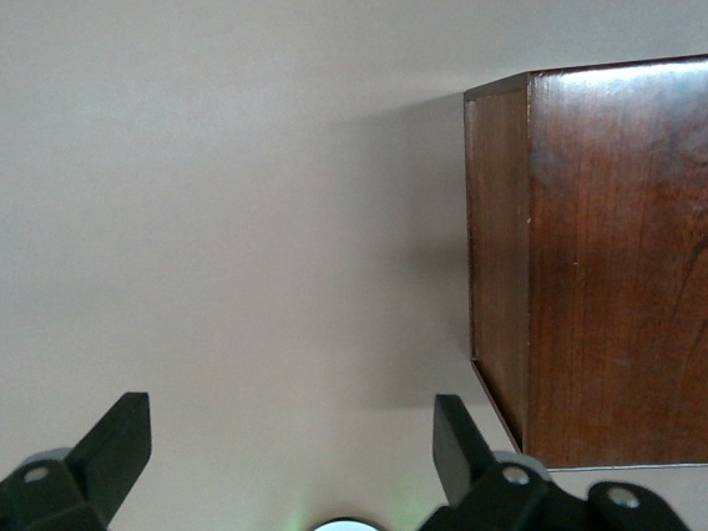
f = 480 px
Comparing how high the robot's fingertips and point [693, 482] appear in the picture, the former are higher.
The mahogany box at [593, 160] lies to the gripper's right.
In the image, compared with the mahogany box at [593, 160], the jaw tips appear lower.
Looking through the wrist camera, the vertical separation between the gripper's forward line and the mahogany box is 10 centimetres up.
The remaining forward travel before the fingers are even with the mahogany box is 21 centimetres.
